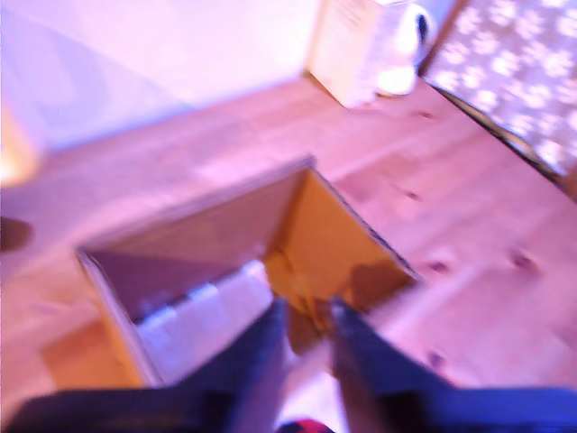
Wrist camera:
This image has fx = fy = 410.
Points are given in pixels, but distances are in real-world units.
Distance (the point at 497,302, the point at 137,198) ... 0.387 meters
the point at 403,164 depth from viewpoint ... 0.515 meters
spatial distance the point at 403,164 to the point at 208,157 ... 0.242 meters
